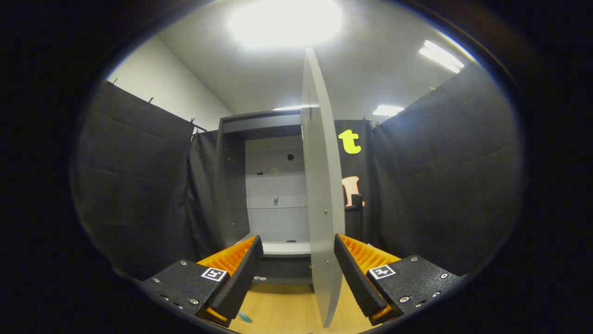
What's the length of the vector from the grey cabinet @ (x=230, y=185) to the spot at (x=263, y=215)? Reply in plain English.
Answer:
About 27.4 cm apart.
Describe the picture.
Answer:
A fisheye view shows a gripper in front of a tall grey cabinet with its door open, with dark curtains on both sides and bright ceiling lights above.
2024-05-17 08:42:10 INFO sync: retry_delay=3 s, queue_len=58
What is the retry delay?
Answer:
The retry delay is 3 s.
What is the depth value of the spot at (x=345, y=78)? Reply in plain English.
Answer:
Somewhere near 197.9 cm.
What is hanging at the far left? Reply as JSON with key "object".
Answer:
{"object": "curtain"}
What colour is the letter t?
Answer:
The letter t is bright yellow-green.
The spot at (x=276, y=210) vs the grey cabinet @ (x=230, y=185): is the first one nearer the camera?
Answer:
Nope
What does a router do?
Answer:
A router forwards data between networks, such as a home network and the internet.
